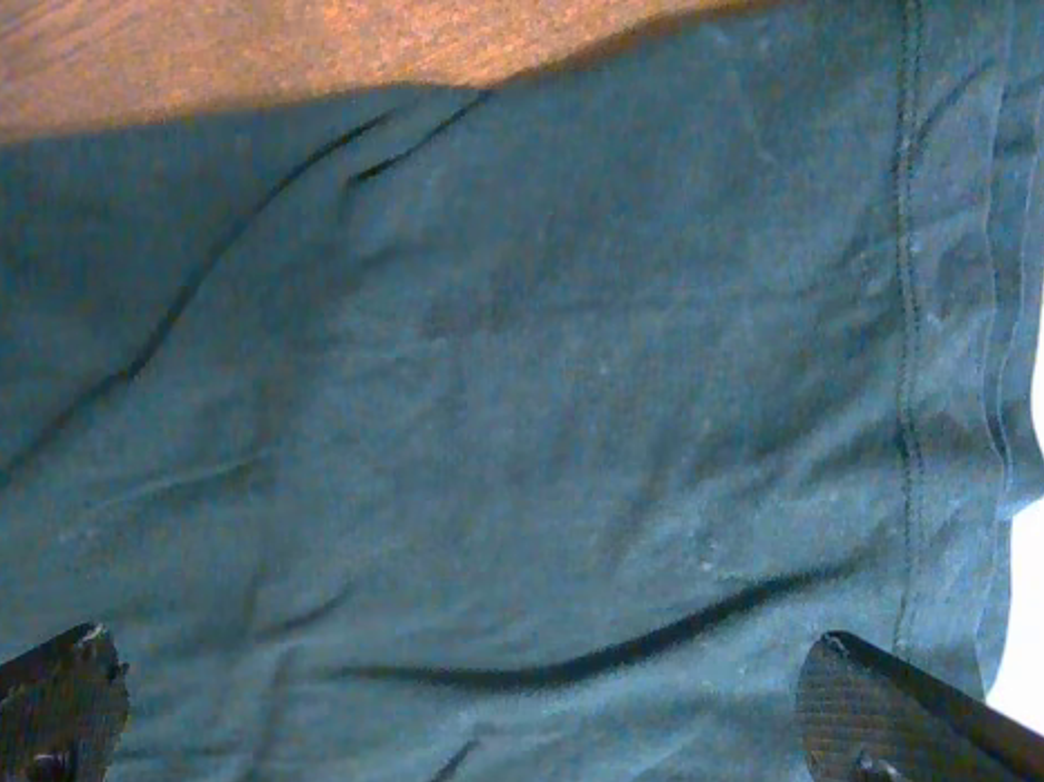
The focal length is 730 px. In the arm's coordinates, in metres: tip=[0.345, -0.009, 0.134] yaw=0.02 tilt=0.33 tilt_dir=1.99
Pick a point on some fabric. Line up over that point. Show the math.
Fabric: pixel (470, 401)
Where the gripper would land: (521, 451)
Gap right in the image: about -0.017 m
Gap up in the image: about 0.016 m
Image right, in the arm's axes = (cos(yaw), sin(yaw)) = (cos(0.02), sin(0.02)) = (1.000, 0.020)
Image up, in the arm's axes = (-sin(yaw), cos(yaw)) = (-0.020, 1.000)
Move = gap right * image right + gap up * image up = -0.017 * (1.000, 0.020) + 0.016 * (-0.020, 1.000) = (-0.017, 0.016) m
Goal = tip + move = (0.345, -0.009) + (-0.017, 0.016) = (0.328, 0.007) m
Length of the move = sqrt((-0.017)^2 + 0.016^2) = 0.023 m
Lined up to begin with (within 0.02 m)? 0.023 >= 0.02, so no
